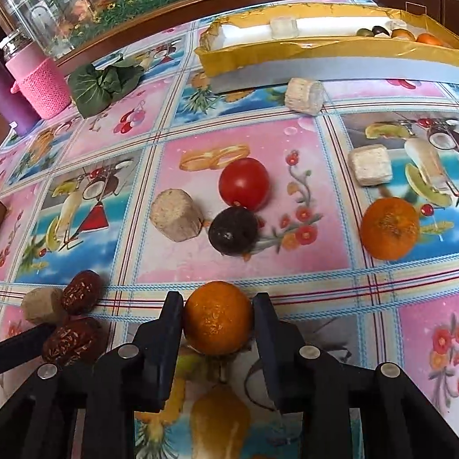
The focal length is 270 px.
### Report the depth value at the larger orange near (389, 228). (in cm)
10.4 centimeters

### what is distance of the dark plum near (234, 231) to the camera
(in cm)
13.8 centimeters

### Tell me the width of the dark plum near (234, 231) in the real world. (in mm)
26 millimeters

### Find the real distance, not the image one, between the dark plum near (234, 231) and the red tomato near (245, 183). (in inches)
1.1 inches

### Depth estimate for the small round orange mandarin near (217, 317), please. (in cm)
10.9 centimeters

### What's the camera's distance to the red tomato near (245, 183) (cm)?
14.6 centimeters

